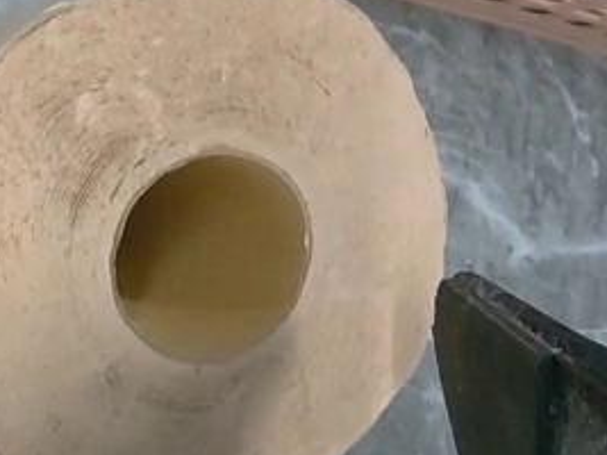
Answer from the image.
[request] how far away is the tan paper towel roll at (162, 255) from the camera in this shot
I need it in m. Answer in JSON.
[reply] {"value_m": 0.190}
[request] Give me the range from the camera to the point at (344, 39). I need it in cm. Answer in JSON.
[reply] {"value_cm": 17.4}
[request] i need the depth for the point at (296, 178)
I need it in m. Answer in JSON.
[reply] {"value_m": 0.174}
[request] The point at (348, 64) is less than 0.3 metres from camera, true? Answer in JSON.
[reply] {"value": true}
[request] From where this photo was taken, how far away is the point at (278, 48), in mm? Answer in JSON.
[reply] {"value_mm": 167}
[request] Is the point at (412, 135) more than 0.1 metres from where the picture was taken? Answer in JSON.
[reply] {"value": true}
